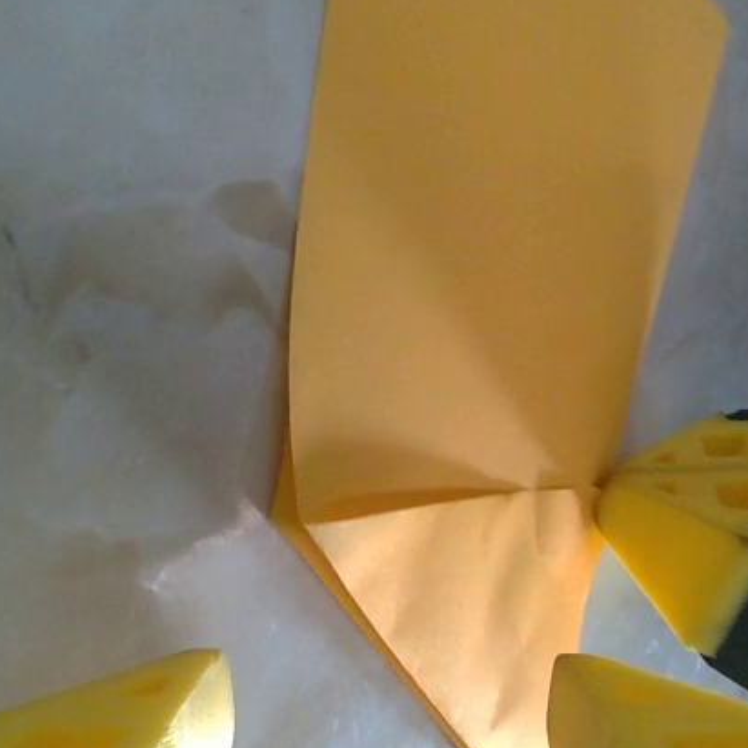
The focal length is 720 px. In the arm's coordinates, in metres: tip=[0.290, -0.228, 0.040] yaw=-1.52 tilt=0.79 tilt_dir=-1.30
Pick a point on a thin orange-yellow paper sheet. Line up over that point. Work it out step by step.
Thin orange-yellow paper sheet: pixel (508, 128)
Going straight down, the gripper lands at: (277, 613)
Gap right in the image ≈ 0.048 m
Gap up in the image ≈ 0.073 m
Image right, in the arm's axes = (cos(yaw), sin(yaw)) = (cos(-1.52), sin(-1.52)) = (0.051, -0.999)
Image up, in the arm's axes = (-sin(yaw), cos(yaw)) = (0.999, 0.051)
Move = gap right × image right + gap up × image up = 0.048 × (0.051, -0.999) + 0.073 × (0.999, 0.051) = (0.075, -0.044) m
New position = tip + move = (0.290, -0.228) + (0.075, -0.044) = (0.365, -0.272) m
Distance to move = √(0.075² + (-0.044)²) = 0.087 m
Lined up already (within 0.02 m)? 0.087 ≥ 0.02, so no
